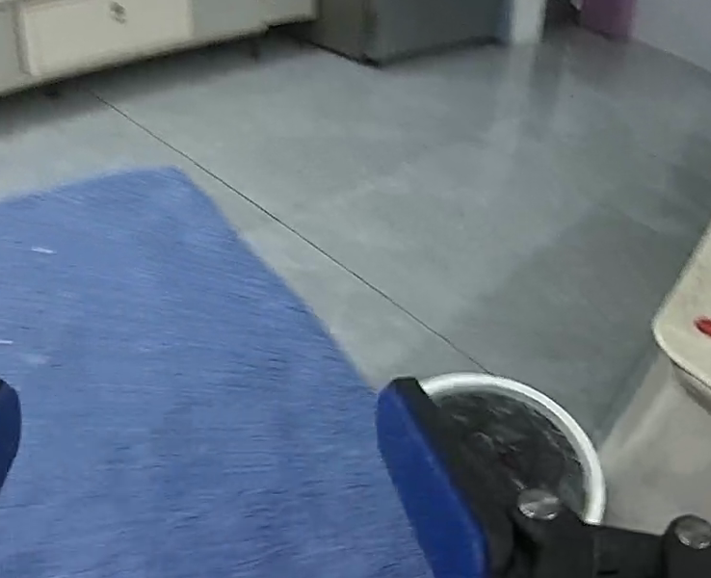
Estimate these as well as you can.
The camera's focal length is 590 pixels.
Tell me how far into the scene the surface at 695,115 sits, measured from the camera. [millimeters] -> 2404mm
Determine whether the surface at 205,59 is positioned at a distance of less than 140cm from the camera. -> no
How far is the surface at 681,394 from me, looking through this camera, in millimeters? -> 498mm
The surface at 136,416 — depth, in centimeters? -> 29.2cm
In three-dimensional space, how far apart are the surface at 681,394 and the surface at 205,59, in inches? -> 79.1in
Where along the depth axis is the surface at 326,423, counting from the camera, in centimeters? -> 30.9cm
